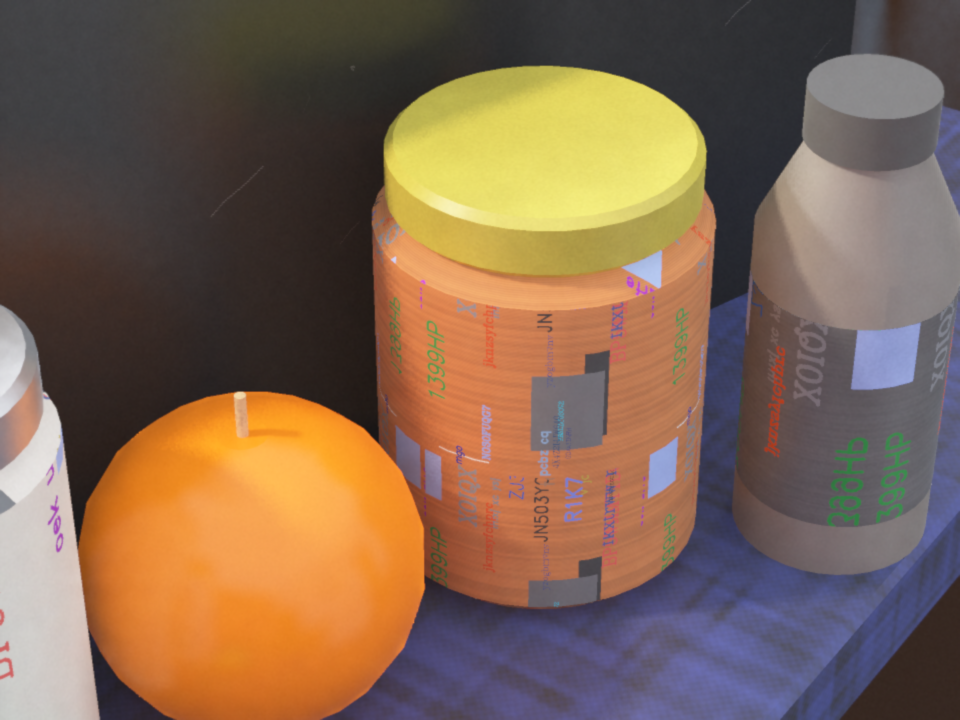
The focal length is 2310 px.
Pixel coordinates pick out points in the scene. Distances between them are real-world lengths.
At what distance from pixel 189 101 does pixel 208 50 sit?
0.012m

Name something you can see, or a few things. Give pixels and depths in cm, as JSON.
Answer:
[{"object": "jar", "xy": [544, 330], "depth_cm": 49.6}]

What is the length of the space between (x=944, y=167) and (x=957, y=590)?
2.709 feet

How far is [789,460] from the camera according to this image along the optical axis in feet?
1.790

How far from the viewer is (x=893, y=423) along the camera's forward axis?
1.757 ft

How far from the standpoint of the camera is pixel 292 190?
1.759 feet

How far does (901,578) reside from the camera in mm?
562

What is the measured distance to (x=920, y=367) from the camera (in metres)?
0.530

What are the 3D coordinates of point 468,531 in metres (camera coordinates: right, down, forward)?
(-0.003, 0.040, 0.534)

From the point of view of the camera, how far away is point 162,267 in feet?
1.715

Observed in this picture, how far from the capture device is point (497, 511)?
52.7cm

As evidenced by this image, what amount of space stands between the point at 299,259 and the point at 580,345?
8.3 centimetres

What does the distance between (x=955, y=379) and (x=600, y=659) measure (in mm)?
150

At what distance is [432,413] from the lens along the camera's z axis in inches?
20.50

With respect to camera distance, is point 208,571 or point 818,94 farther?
point 818,94

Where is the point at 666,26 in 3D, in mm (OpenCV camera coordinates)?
(47, -85, 588)

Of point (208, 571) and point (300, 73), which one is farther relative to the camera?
point (300, 73)

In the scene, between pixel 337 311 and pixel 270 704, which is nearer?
pixel 270 704
